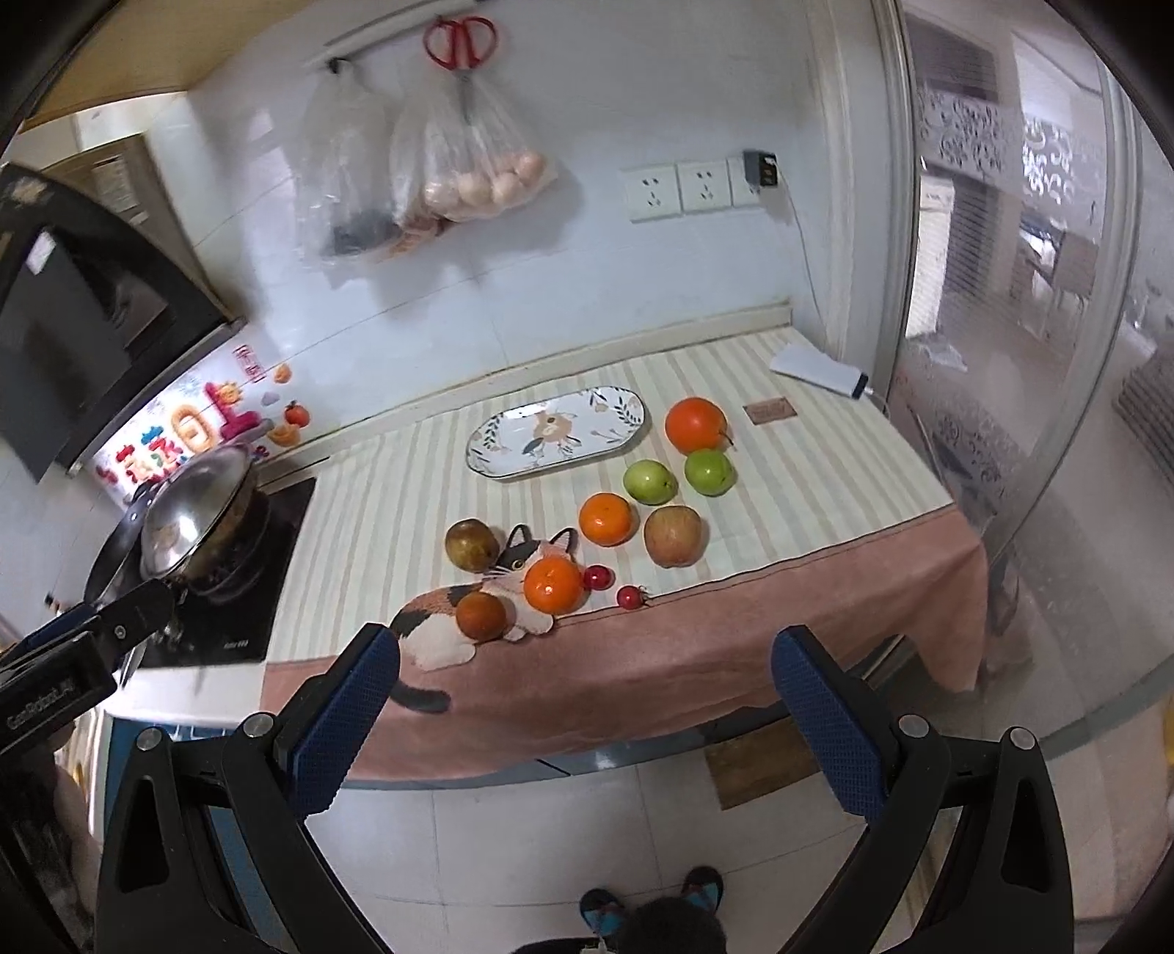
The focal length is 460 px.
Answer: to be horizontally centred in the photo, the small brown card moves left.
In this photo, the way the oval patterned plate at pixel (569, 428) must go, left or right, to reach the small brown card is right.
